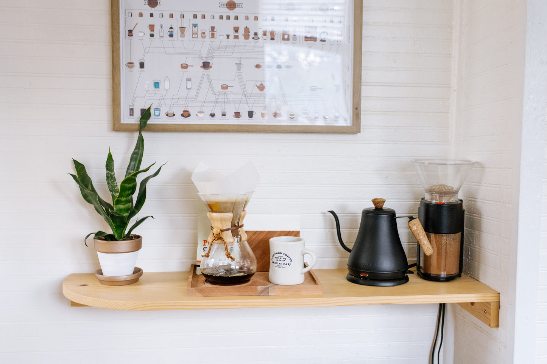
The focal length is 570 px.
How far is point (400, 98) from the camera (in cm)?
139.2
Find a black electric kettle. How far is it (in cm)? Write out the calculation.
Pixel: (380, 247)
Edge pixels: (369, 285), (391, 209)
Span in the image = √((391 − 369)² + (285 − 209)²) = 79 px
Actual span ≈ 17.5 cm
Distance = focal length × actual span ÷ span in the image = 570 × 17.5 ÷ 79 = 126.3 cm
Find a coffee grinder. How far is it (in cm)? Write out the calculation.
Pixel: (441, 217)
Edge pixels: (440, 280), (442, 160)
Span in the image = √((442 − 440)² + (280 − 160)²) = 120 px
Actual span ≈ 26.9 cm
Distance = focal length × actual span ÷ span in the image = 570 × 26.9 ÷ 120 = 127.8 cm
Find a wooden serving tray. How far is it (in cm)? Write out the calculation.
Pixel: (252, 286)
Edge pixels: (187, 286), (322, 286)
Span in the image = 322 − 187 = 135 px
Actual span ≈ 28.3 cm
Distance = focal length × actual span ÷ span in the image = 570 × 28.3 ÷ 135 = 119.5 cm
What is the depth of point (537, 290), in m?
1.168
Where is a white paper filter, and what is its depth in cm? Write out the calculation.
Pixel: (225, 182)
Edge pixels: (192, 180), (259, 178)
Span in the image = √((259 − 192)² + (180 − 178)²) = 67 px
Actual span ≈ 15.2 cm
Distance = focal length × actual span ÷ span in the image = 570 × 15.2 ÷ 67 = 129.3 cm
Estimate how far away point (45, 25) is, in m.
1.305
